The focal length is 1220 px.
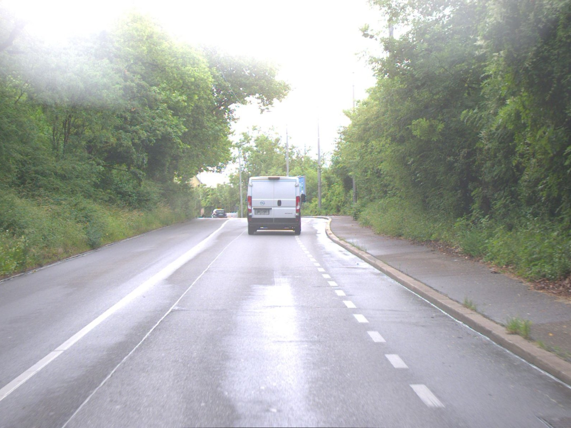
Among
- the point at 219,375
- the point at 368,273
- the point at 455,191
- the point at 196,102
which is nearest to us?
the point at 219,375

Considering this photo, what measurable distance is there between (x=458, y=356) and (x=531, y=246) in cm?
969

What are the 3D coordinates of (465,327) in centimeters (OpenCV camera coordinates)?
(209, 131, 1425)

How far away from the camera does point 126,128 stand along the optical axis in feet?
171

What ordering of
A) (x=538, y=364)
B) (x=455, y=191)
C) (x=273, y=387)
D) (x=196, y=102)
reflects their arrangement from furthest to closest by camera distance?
(x=196, y=102)
(x=455, y=191)
(x=538, y=364)
(x=273, y=387)

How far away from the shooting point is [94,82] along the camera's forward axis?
4246 centimetres

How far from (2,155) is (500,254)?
1518 centimetres

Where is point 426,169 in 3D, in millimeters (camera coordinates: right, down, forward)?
(4279, -1350, 37146)

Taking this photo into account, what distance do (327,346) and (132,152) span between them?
1604 inches

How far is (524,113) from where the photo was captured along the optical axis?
68.1 feet

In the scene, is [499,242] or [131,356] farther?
[499,242]

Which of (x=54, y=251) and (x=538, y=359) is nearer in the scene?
(x=538, y=359)

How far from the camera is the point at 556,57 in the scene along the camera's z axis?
18.1 meters

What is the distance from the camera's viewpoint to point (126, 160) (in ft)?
177

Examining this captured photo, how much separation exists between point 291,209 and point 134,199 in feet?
52.5

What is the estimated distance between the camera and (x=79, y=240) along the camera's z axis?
116 feet

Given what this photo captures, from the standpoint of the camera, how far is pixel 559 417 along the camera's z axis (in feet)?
27.2

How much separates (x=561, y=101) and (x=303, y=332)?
9006 mm

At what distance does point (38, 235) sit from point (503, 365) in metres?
21.0

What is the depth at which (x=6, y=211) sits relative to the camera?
29.9 meters

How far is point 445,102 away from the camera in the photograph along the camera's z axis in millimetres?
28190

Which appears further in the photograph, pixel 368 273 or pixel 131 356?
pixel 368 273

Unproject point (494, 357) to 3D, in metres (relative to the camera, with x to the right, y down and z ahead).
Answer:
(1.95, 1.33, 11.41)
